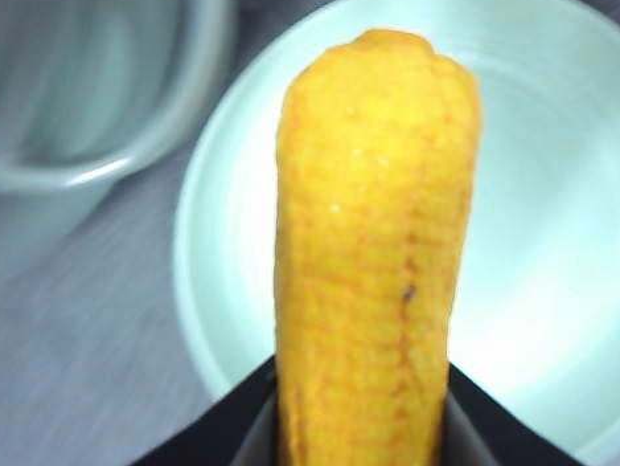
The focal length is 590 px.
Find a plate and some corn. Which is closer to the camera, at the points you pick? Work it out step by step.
Plate: at (591, 262), depth ≈ 24.0 cm
Corn: at (380, 123), depth ≈ 9.2 cm
Depths: 9.2 < 24.0
Closer: corn
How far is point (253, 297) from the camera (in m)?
0.236
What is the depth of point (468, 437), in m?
0.096
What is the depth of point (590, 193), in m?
0.234
